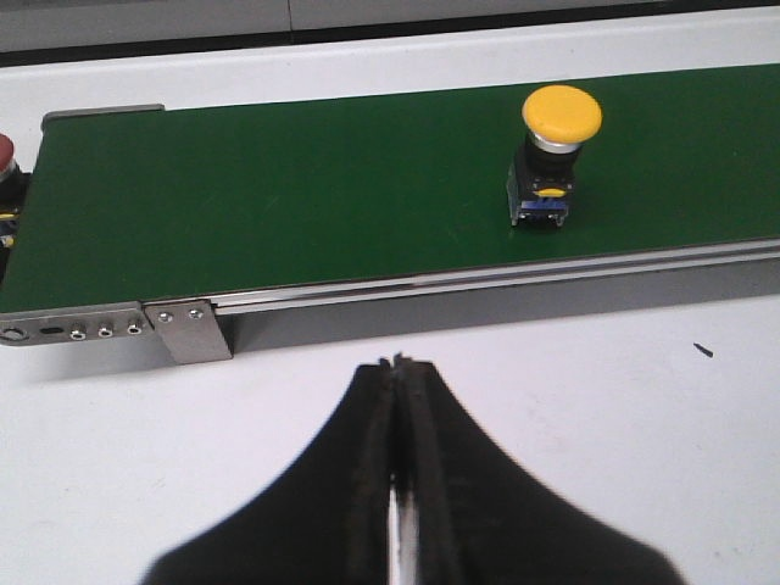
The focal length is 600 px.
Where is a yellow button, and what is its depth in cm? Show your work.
Location: (562, 115)
Endpoints: (523, 114), (601, 114)
Span in the image = 601 - 523 = 78 px
Physical span: about 3.9 cm
Distance from the camera = focal length * physical span / span in the image = 600 * 3.9 / 78 = 30.0 cm
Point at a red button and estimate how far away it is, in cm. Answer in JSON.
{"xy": [6, 146], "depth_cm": 37.0}
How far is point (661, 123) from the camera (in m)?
0.40
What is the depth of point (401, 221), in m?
0.35
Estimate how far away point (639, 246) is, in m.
0.34
